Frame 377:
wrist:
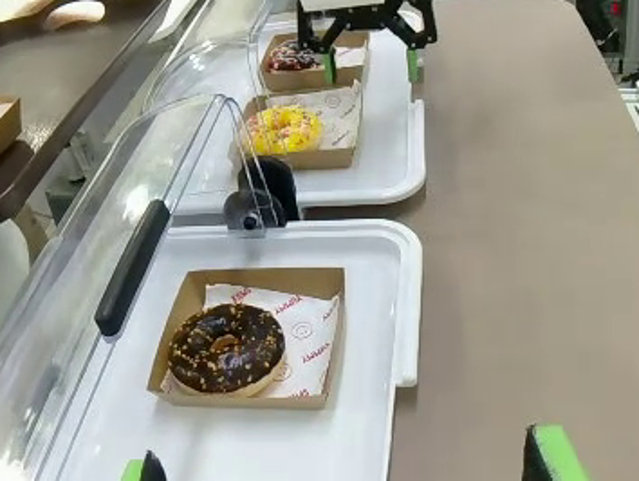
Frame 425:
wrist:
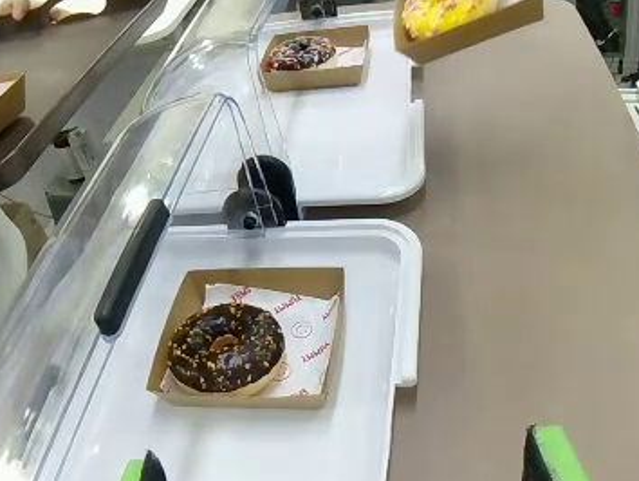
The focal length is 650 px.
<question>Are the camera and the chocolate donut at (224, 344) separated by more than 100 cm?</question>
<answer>Nope.</answer>
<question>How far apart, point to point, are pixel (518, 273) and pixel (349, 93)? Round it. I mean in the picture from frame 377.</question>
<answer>Around 36 cm.</answer>
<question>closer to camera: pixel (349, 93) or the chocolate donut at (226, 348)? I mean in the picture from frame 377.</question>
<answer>The chocolate donut at (226, 348), by the look of it.</answer>
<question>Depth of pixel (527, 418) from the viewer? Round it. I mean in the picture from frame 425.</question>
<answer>That's 45 cm.</answer>
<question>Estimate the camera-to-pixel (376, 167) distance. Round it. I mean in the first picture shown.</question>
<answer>I'd say 68 cm.</answer>
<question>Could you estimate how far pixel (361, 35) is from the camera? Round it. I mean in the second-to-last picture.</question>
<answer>That's 90 cm.</answer>
